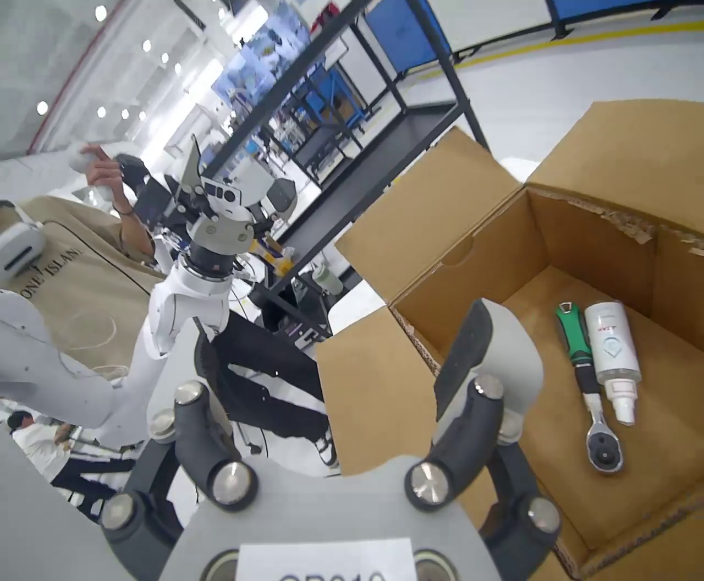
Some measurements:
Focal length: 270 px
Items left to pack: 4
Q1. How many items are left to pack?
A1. There are 4 items left to pack.

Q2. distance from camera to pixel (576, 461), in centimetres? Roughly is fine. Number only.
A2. 26

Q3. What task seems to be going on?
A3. Packing or unpacking items

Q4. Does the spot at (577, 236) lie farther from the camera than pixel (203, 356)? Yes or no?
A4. yes

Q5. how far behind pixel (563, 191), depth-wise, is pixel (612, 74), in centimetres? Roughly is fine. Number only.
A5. 115

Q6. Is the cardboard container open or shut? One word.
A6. Open

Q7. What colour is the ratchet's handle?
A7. The ratchet's handle is green and black.

